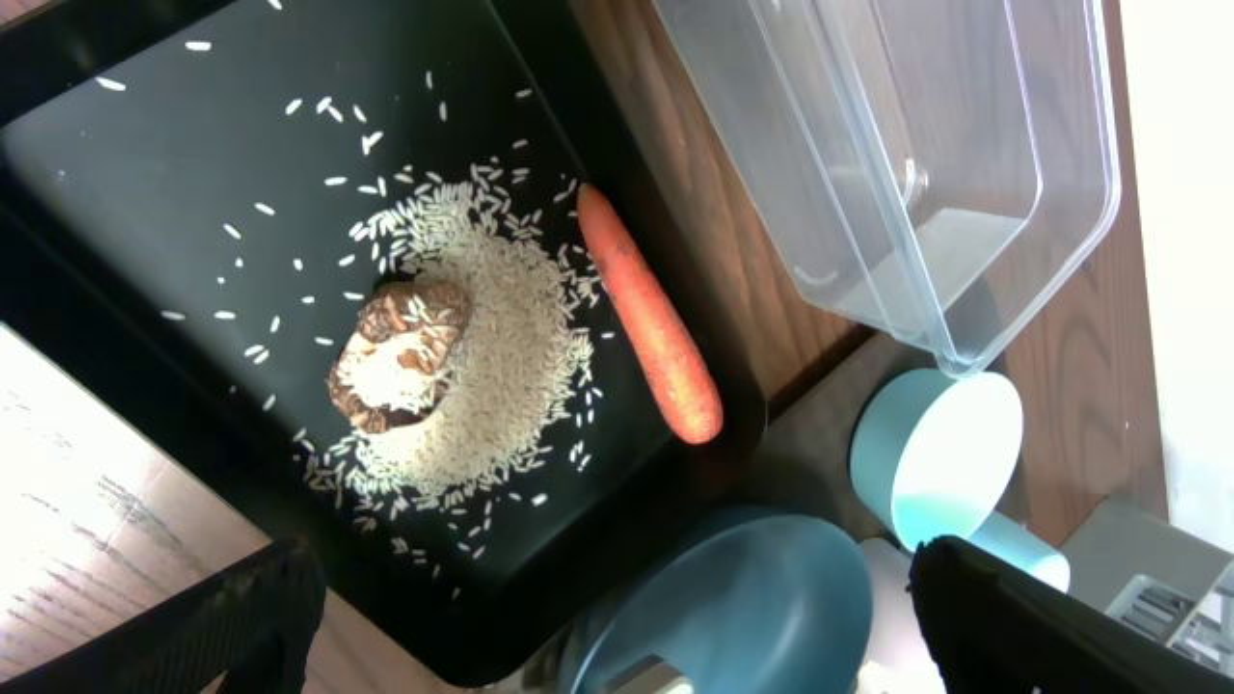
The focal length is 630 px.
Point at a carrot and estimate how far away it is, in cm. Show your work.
Location: (670, 359)
Endpoints: (595, 189), (706, 441)
Size in pixels = √((706 − 595)² + (441 − 189)²) = 275 px
Real size ≈ 13.1 cm
Depth = focal length × real size / size in pixels = 630 × 13.1 / 275 = 30.0 cm
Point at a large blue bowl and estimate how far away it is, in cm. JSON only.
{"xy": [752, 608], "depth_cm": 38.8}
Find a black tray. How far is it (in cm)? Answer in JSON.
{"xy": [143, 164], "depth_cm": 19.8}
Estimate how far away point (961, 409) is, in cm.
39.7
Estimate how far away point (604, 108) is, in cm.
23.3
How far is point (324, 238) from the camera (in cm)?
22.8
